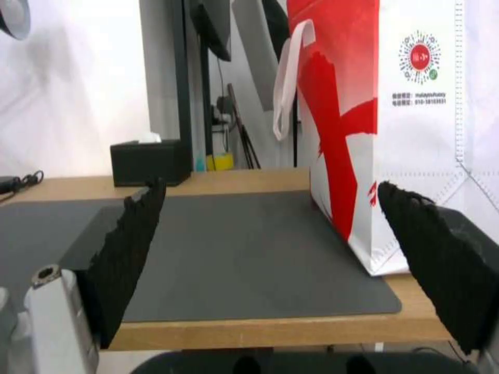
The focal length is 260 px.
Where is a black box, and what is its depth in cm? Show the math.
Location: (139, 162)
Endpoints: (112, 163), (191, 162)
Size in the image = sqrt((191 - 112)^2 + (163 - 162)^2) = 79 px
Physical size ≈ 22.6 cm
Distance from the camera = focal length * physical size / size in the image = 260 * 22.6 / 79 = 74.4 cm
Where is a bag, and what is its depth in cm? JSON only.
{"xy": [377, 65], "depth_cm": 28.0}
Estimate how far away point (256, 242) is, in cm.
40.2
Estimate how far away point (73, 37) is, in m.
0.837
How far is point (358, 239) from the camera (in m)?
0.313
